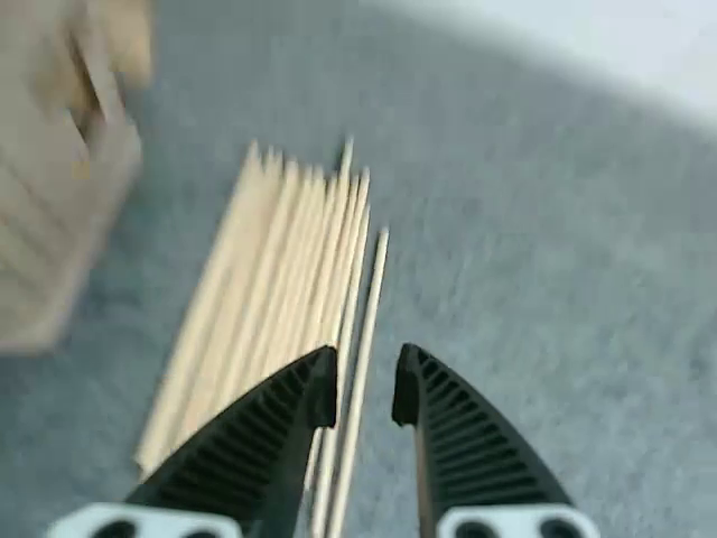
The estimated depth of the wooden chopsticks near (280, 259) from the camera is 0.320 m.
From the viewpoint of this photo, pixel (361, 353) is 0.308 m away.
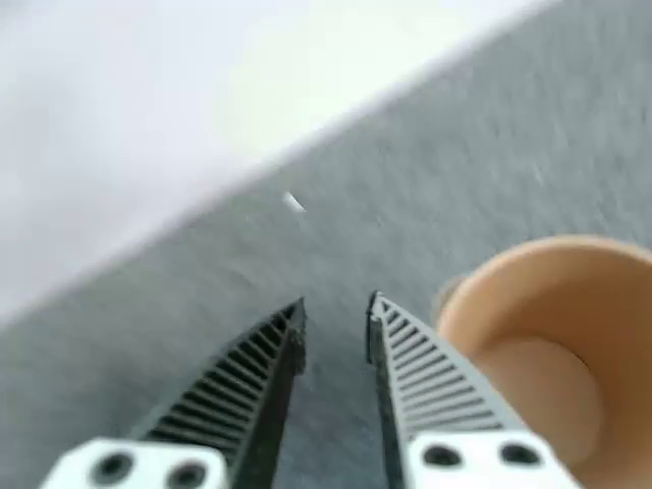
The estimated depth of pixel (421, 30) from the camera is 0.376 m.
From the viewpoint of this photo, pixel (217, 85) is 0.331 m away.
